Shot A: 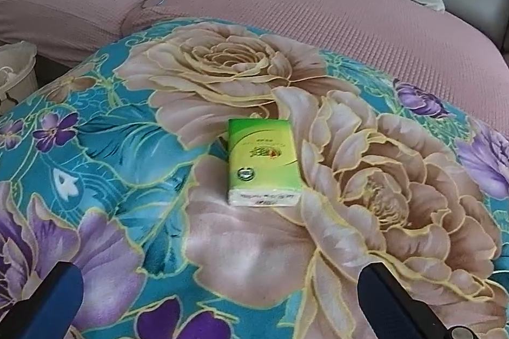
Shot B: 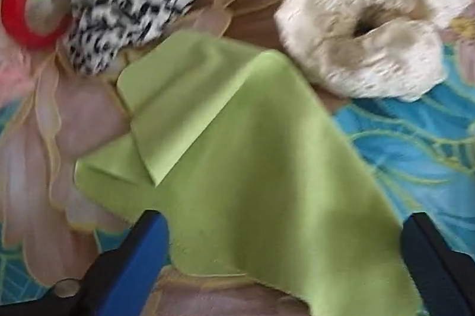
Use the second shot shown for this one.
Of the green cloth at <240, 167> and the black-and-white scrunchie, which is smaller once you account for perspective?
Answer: The black-and-white scrunchie.
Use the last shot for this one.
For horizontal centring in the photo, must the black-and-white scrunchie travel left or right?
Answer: Right.
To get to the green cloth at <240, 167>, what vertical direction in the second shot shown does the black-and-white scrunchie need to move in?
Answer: Down.
